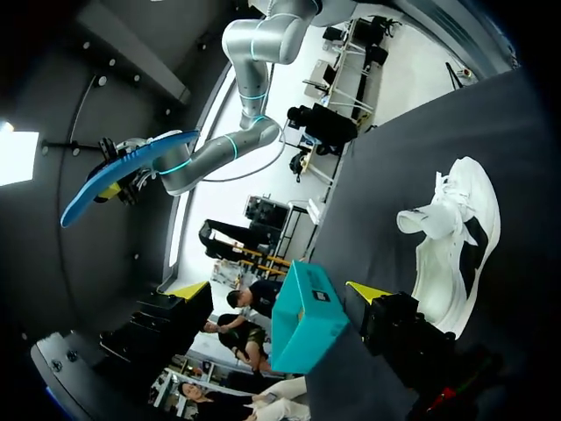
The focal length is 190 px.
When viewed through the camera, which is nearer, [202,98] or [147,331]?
[147,331]

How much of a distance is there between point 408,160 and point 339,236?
413mm

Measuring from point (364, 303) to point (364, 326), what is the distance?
0.040 ft

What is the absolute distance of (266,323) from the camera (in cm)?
245.3

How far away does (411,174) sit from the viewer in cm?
37.8

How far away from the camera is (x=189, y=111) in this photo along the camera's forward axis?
2625 mm

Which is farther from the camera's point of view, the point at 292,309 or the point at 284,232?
the point at 284,232

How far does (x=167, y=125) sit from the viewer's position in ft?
8.557

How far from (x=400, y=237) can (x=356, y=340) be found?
0.283 m

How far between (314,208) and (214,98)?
2505 millimetres

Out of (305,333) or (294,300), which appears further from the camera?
(294,300)

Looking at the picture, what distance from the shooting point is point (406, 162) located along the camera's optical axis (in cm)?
40.7

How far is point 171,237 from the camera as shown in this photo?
2.923 metres

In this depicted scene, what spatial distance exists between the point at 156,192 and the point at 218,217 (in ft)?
4.345

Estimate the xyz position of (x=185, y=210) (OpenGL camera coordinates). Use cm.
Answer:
(-183.7, 9.7, -331.2)

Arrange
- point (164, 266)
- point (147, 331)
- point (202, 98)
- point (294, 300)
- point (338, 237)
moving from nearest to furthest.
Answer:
point (147, 331)
point (338, 237)
point (294, 300)
point (202, 98)
point (164, 266)

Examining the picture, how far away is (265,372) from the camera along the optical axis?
174.1cm

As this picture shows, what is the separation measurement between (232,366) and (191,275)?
2.130 meters

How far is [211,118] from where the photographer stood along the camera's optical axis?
9.058ft

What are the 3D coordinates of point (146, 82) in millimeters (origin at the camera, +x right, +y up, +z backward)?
(-1736, 1746, -1471)

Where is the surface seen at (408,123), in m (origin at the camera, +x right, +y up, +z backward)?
(0.395, 0.279, -0.409)

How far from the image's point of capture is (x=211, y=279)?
11.605 ft

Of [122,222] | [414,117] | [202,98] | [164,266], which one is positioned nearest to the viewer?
[414,117]
